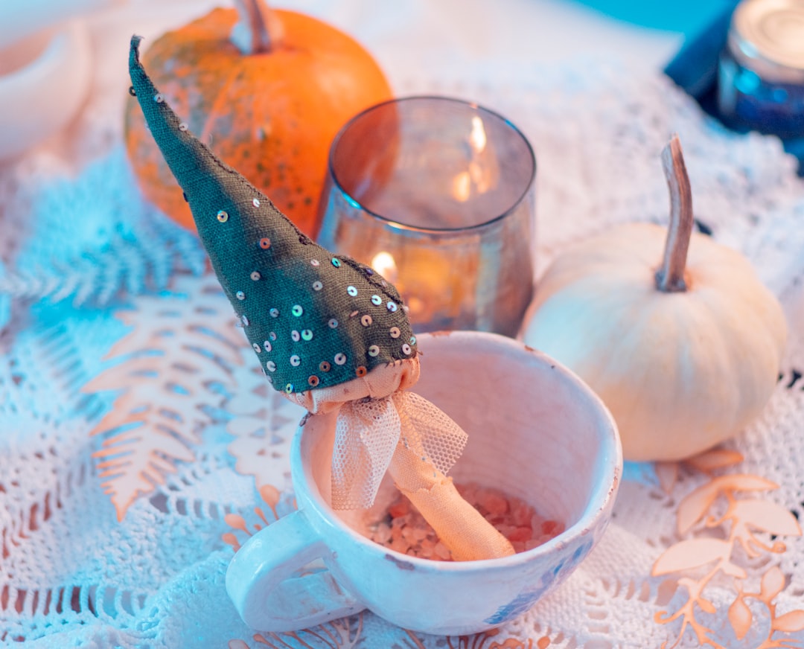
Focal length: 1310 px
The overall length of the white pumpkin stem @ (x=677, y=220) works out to 0.049 metres.
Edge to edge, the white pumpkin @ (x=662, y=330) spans 0.077 metres.
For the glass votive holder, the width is 0.071 metres.
